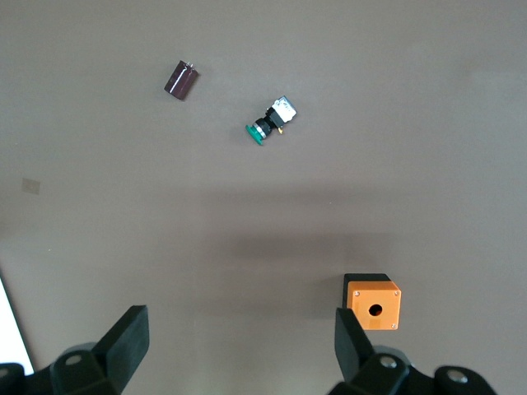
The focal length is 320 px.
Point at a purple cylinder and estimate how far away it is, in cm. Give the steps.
Location: (181, 79)
Edge pixels: (172, 96), (191, 65)
Size in pixels = sqrt((191 - 172)^2 + (96 - 65)^2) = 36 px
True size ≈ 5.4 cm
Distance from the camera = focal length * true size / size in pixels = 320 * 5.4 / 36 = 48.0 cm
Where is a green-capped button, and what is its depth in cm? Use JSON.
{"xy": [270, 123], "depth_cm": 49.4}
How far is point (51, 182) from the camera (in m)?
0.537
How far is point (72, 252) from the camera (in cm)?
56.3
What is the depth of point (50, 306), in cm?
58.4
